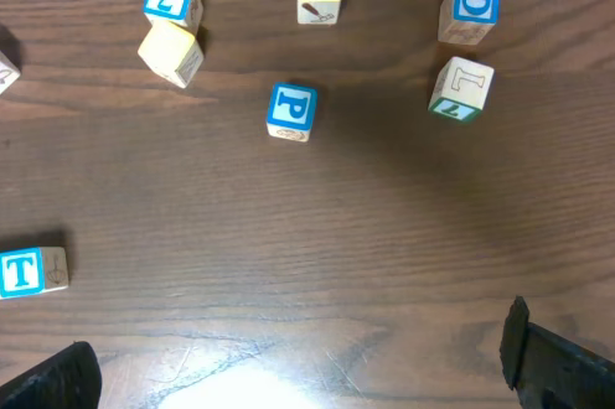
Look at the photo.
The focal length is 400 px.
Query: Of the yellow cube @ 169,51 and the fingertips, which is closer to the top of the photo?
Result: the yellow cube @ 169,51
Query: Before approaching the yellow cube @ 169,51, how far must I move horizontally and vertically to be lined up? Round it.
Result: 9 cm left, 6 cm up
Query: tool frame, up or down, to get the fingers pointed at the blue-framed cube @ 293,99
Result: up
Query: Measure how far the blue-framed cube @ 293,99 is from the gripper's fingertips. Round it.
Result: 21 cm
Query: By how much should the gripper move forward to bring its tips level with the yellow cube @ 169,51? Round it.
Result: 23 cm
